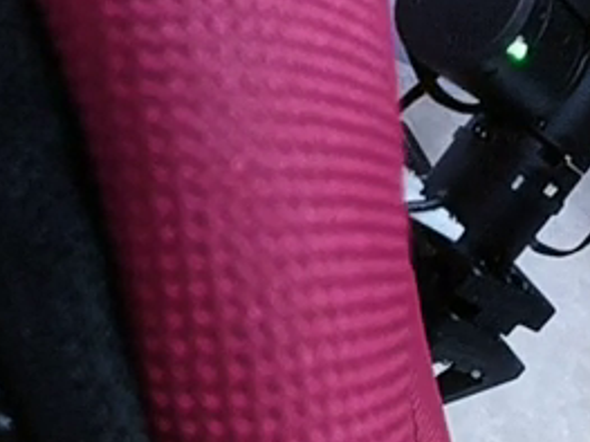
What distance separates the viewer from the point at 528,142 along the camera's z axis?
1.036ft

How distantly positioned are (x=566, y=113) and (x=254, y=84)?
10.85 inches

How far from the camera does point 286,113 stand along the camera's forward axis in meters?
0.052

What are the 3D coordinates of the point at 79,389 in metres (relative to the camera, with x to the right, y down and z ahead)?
(-0.014, 0.011, 0.049)

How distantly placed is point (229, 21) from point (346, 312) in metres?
0.021

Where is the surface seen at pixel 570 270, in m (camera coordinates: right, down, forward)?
(0.201, 0.036, 0.554)

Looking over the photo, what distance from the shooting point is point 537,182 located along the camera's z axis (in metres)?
0.322

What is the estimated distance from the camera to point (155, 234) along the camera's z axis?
50mm

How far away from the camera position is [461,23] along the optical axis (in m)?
0.268

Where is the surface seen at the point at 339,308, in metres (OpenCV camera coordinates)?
(0.003, 0.006, 0.054)

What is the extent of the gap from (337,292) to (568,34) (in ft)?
0.833

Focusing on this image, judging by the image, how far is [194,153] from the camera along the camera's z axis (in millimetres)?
49

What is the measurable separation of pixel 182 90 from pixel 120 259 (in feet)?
0.038

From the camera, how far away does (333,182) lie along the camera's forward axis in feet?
0.177

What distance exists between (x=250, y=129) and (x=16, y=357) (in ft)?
0.069

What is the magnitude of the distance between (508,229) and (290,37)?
0.292m

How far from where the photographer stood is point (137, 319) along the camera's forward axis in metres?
0.051

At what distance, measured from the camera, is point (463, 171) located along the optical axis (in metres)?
0.332
